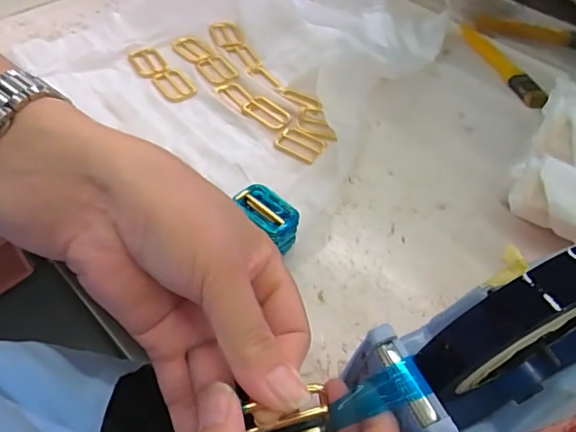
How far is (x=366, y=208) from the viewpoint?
409 mm

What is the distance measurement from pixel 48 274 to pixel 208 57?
0.891 meters

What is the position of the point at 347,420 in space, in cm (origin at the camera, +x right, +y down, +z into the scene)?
(2.7, 9.1, 22.6)

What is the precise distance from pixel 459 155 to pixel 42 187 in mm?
365

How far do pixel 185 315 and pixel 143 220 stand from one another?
0.218ft

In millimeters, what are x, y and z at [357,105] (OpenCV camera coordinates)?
(64, -102, 468)

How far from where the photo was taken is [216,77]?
1.688ft

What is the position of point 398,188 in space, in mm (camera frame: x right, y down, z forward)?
(91, -23, 420)

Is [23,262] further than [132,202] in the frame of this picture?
Yes

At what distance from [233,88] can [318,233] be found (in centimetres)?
19.7

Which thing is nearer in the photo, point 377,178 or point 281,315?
point 281,315

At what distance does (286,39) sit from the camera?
21.51 inches

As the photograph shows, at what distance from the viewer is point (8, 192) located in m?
0.213

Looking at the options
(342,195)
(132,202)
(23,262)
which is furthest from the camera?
(23,262)

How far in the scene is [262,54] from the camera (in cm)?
53.6

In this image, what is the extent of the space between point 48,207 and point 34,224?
0.012m

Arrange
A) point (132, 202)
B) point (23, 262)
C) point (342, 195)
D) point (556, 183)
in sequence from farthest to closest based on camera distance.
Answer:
point (23, 262) > point (342, 195) > point (556, 183) > point (132, 202)

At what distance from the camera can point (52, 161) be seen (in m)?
0.208

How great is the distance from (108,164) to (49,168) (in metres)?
0.024

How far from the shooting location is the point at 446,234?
1.328 feet

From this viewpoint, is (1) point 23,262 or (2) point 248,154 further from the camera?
(1) point 23,262

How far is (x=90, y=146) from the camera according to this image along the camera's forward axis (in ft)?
0.691

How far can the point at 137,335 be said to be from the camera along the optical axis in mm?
250
